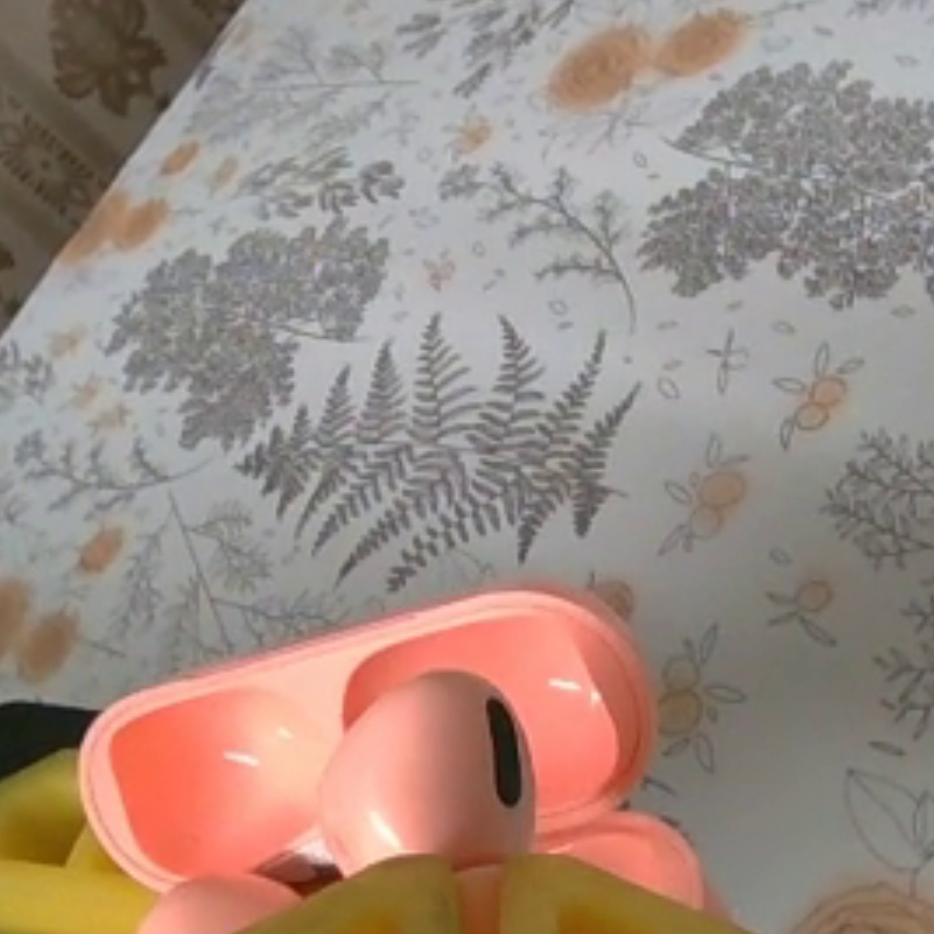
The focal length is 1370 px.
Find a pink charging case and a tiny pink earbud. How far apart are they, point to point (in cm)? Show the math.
Pink charging case: at (204, 771), depth ≈ 13.4 cm
Tiny pink earbud: at (428, 774), depth ≈ 9.3 cm
Gap across the image ≈ 2.5 cm
Depth gap = 13.4 - 9.3 = 4.1 cm
Distance = sqrt(gap across the image^2 + depth gap^2) = sqrt(2.5^2 + 4.1^2) = 4.8 cm
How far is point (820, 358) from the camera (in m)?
0.36
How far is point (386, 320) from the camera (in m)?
0.48
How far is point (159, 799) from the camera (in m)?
0.14
